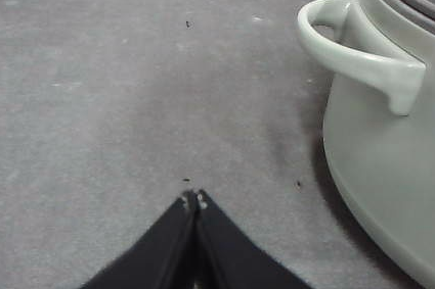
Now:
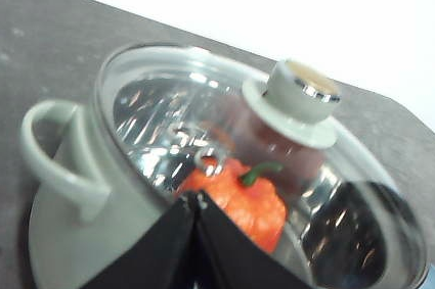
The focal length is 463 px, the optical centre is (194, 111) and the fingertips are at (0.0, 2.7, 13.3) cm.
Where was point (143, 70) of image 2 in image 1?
out of view
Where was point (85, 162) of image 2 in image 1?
[381, 45]
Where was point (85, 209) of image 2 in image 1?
[396, 95]
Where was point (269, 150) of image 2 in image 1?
out of view
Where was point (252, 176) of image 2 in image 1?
out of view
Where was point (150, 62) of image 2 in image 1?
out of view
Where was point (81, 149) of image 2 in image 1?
[371, 34]
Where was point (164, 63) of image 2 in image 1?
out of view
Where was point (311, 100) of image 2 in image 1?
out of view
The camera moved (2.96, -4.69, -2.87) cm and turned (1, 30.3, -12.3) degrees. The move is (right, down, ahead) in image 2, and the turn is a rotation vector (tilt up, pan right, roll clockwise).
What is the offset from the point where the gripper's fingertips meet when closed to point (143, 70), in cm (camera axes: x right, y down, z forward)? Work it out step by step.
Same point in image 1: out of view, so can't triangulate
Depth ≈ 34.4 cm
Right of the camera = (x - centre x) * depth / focal length = (143 - 194) * 34.4 / 463 = -3.8 cm
Down from the camera = (y - centre y) * depth / focal length = (70 - 111) * 34.4 / 463 = -3.0 cm
Offset = (right, down, depth) - fingertips = (-3.8, -3.0, 34.4) - (0.0, 2.7, 13.3) = (-3.8, -5.7, 21.1) cm
Is that point where the fingertips would close? no
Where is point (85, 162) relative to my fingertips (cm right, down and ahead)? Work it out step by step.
Same point in image 1: (381, 45)
Lens distortion: small
With the camera's turn undone = (381, 45) rotated by (-1, -30.3, 12.3) degrees = (136, 70)
Disparity in y = 70 - 162 = -92 px
Pixels from centre = 70 - 111 = -41 px
Depth = (focal length * move down - pixels from centre * move ahead) / disparity = (463 * (-4.69) - (-41) * (-2.87)) / (-92) = (-2171.47 - 117.67) / (-92) = -2289.14 / (-92) = 24.9 cm
Right of the camera = (x - centre x) * depth / focal length = (85 - 194) * 24.9 / 463 = -5.9 cm
Down from the camera = (y - centre y) * depth / focal length = (162 - 111) * 24.9 / 463 = 2.7 cm
Offset = (right, down, depth) - fingertips = (-5.9, 2.7, 24.9) - (0.0, 2.7, 13.3) = (-5.9, 0.0, 11.6) cm
Is that point where the fingertips would close? no
